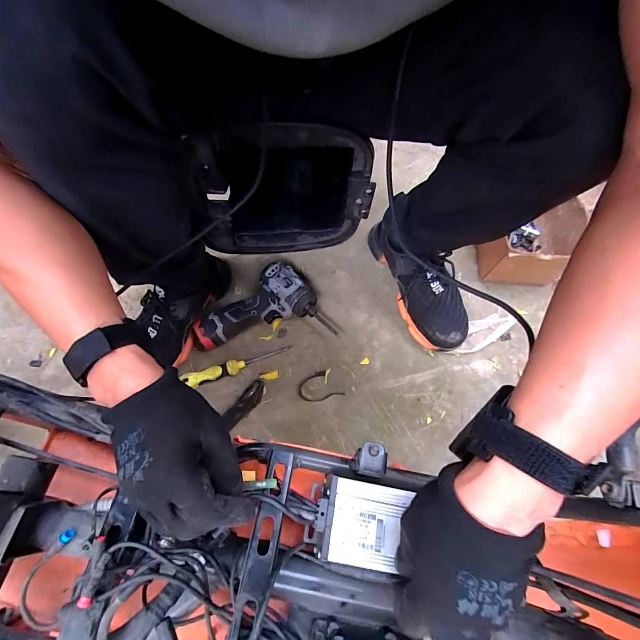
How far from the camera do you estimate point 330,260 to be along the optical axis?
2.183 ft

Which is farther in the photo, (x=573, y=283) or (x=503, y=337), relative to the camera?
(x=503, y=337)

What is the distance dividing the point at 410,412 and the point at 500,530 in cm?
35.8

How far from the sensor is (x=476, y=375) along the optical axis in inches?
22.74

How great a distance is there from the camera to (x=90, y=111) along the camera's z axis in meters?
0.205

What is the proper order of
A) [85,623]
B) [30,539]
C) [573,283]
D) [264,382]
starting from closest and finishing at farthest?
[573,283] → [85,623] → [30,539] → [264,382]

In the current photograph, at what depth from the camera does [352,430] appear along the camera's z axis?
54.3 centimetres

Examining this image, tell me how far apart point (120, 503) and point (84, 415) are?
10.2cm

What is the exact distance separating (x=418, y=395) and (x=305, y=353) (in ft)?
0.667

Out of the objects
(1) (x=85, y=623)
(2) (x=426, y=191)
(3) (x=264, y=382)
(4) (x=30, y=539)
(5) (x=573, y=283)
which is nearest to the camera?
(5) (x=573, y=283)

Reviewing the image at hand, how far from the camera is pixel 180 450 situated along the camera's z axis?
0.232 m

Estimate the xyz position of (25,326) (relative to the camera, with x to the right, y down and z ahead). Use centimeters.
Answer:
(-54.4, 1.5, 60.7)

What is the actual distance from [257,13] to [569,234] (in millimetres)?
648

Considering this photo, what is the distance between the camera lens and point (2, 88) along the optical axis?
18.6 centimetres

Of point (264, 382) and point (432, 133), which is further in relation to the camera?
point (264, 382)

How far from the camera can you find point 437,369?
576 millimetres

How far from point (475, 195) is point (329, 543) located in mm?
347

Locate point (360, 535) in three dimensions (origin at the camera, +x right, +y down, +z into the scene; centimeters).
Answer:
(3.5, 18.9, 28.4)

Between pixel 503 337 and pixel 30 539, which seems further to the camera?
pixel 503 337

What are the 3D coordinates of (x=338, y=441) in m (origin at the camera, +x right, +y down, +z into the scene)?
(0.029, 0.198, 0.533)

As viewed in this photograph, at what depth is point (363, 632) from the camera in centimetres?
27.8

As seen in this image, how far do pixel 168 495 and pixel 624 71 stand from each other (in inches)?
14.11

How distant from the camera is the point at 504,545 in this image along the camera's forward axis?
19.9 centimetres
